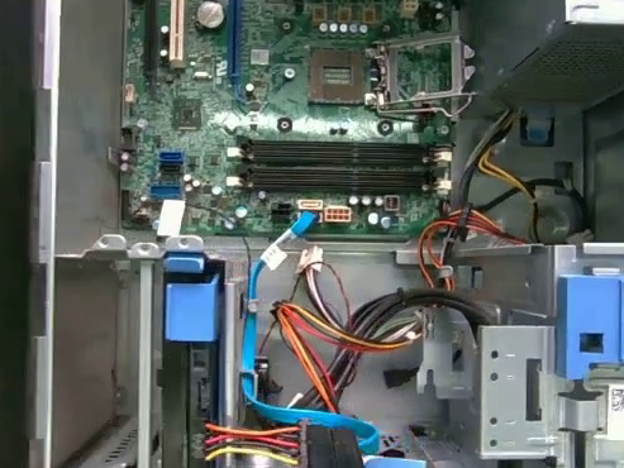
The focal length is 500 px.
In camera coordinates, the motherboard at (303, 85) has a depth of 38.3 centimetres.
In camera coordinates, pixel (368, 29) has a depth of 38.6 centimetres.
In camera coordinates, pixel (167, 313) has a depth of 22.6 centimetres.
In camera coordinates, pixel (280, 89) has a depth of 38.1 centimetres.
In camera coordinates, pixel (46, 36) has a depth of 22.2 centimetres.
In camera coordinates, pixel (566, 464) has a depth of 22.9 centimetres.
